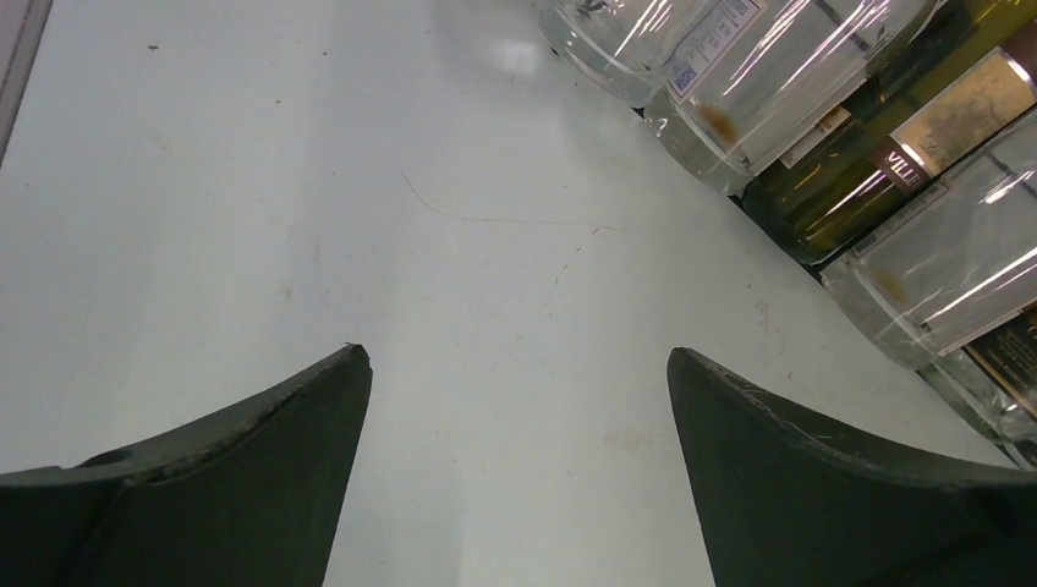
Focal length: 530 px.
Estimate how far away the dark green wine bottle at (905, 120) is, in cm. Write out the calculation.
Physical span ≈ 6.6 cm
Edges: (869, 81), (947, 167)
Span in the image = √((947 - 869)² + (167 - 81)²) = 116 px
Depth = focal length × physical span / span in the image = 530 × 6.6 / 116 = 30.2 cm
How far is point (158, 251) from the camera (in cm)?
31.5
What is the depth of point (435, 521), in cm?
31.6
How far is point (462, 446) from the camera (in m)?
0.327
